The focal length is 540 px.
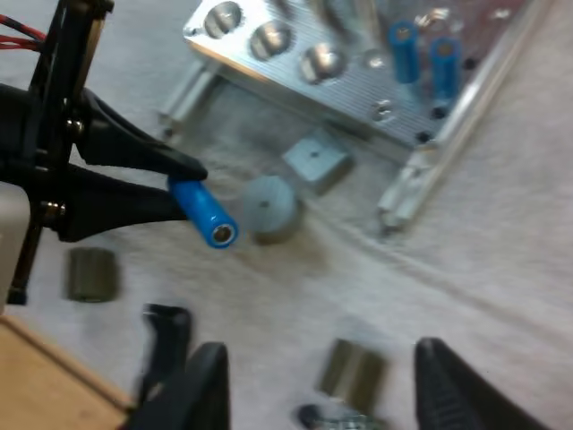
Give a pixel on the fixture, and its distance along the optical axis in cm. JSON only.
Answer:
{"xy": [359, 63], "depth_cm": 42.1}

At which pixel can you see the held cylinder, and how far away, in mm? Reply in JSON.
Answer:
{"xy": [204, 213], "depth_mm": 294}

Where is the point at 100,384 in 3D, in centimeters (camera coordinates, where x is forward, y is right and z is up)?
(45.6, -16.0, -13.3)

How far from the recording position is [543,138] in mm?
421

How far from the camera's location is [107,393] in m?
0.45

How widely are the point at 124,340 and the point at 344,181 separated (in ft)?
0.75

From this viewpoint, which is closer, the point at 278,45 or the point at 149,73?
the point at 278,45

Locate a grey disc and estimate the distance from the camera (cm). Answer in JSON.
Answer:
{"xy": [269, 208], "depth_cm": 43.0}

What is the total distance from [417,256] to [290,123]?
0.16m

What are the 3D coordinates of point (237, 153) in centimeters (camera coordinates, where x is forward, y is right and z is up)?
(48.5, -4.9, 6.3)

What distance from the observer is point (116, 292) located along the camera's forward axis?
0.48 metres

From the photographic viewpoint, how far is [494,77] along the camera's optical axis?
1.377 ft

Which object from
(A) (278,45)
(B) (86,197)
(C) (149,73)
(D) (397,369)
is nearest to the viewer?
(B) (86,197)

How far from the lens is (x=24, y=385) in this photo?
47.5 centimetres

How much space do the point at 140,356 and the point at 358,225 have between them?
0.690ft

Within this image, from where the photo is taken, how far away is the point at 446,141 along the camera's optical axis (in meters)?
0.39

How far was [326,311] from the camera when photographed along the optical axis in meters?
0.42

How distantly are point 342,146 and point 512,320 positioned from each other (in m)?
0.18

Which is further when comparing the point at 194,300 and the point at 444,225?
the point at 194,300

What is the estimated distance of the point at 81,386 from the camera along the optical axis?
0.46m
